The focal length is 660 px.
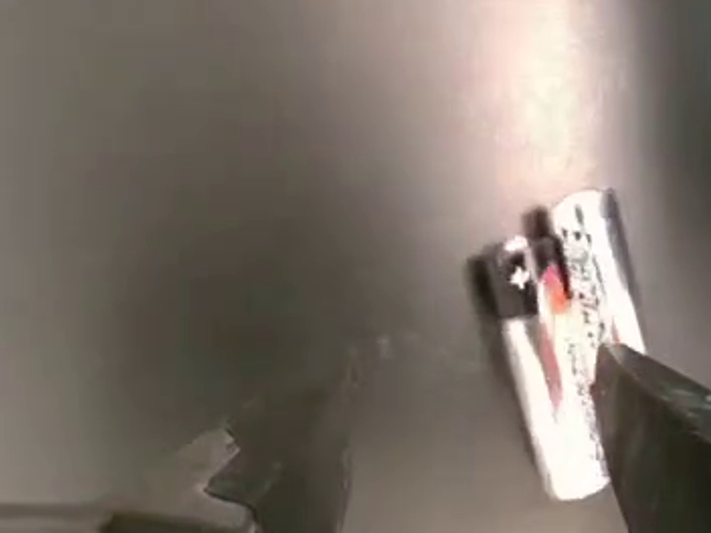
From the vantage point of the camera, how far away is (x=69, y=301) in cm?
14.7

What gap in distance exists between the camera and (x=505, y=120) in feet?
0.456

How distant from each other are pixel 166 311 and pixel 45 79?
0.182 feet

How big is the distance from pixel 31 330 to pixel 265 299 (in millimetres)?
51

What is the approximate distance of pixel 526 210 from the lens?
0.142 meters

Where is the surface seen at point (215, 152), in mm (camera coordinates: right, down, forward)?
(-30, -25, 144)

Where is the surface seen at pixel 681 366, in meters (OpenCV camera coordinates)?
(0.075, 0.023, 0.144)

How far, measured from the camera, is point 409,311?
14.6cm

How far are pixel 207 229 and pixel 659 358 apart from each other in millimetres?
105

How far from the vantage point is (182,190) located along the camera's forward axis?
0.145 m

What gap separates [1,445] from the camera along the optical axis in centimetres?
15.0

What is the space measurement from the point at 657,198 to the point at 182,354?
0.366 ft

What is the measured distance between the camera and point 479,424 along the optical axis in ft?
0.485

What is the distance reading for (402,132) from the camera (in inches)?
5.57

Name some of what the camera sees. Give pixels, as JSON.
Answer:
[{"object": "white battery", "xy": [566, 340]}]
